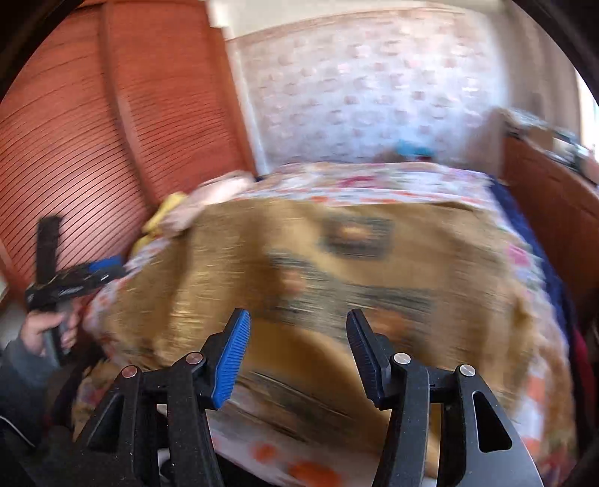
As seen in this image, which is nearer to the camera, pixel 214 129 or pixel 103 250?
pixel 103 250

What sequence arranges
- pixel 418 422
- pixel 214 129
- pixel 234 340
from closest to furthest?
pixel 418 422 < pixel 234 340 < pixel 214 129

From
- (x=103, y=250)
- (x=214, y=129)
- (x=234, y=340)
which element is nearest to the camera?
(x=234, y=340)

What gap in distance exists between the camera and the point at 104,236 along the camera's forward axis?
28.81 inches

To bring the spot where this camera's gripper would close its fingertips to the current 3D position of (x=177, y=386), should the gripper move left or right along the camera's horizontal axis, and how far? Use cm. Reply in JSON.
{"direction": "left", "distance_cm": 4.0}

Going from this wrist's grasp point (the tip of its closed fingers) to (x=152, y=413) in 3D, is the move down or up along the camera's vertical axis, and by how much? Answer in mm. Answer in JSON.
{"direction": "down", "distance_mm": 19}

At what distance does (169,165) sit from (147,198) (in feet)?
0.660

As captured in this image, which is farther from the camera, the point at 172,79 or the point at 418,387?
the point at 172,79

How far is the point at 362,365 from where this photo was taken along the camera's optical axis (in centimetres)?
8.1

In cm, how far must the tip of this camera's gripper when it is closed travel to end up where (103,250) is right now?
104.7

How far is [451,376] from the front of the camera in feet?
0.206

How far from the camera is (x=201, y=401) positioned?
0.059 metres

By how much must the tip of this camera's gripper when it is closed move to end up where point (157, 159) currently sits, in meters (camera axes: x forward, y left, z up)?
(0.752, 0.677, 0.491)

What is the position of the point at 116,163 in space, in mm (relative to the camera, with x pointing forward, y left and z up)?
(721, 806, 401)

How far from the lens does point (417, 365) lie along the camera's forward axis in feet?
0.214

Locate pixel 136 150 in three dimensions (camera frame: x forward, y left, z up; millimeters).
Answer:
(764, 726, 467)

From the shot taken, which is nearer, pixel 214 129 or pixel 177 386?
pixel 177 386

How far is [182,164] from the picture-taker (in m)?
1.035

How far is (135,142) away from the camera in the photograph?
748 mm

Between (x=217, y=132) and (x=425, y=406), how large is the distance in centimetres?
152.5

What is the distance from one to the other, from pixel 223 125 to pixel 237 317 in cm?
151.4

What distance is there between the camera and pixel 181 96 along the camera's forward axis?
903 mm

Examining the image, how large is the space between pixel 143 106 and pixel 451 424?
1.265 metres

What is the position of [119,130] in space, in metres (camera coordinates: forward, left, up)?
(0.679, 0.800, 0.554)

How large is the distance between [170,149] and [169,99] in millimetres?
287

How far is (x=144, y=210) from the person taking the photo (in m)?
0.928

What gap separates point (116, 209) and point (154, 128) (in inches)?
16.49
